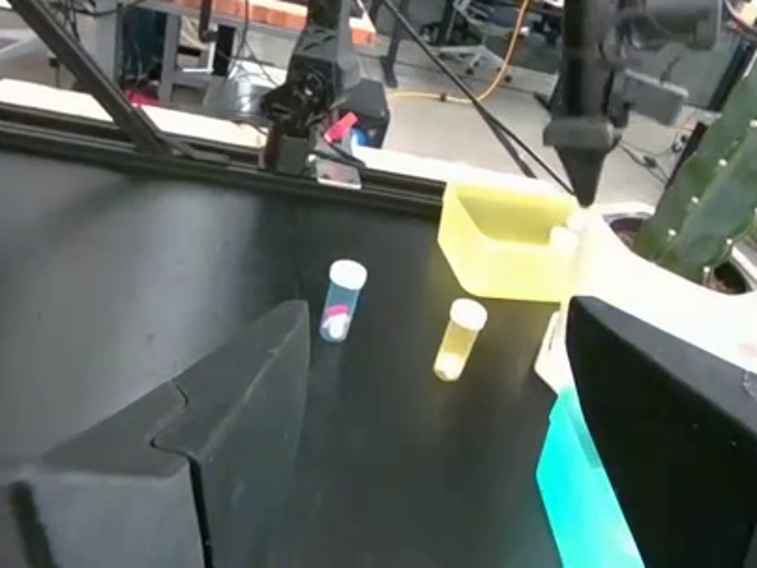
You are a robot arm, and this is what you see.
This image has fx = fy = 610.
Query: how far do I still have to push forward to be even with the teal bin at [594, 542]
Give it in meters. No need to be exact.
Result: 0.15 meters
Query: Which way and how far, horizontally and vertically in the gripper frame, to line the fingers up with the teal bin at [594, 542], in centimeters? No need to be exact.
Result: right by 10 centimeters, down by 21 centimeters
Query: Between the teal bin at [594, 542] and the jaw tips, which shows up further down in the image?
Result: the teal bin at [594, 542]
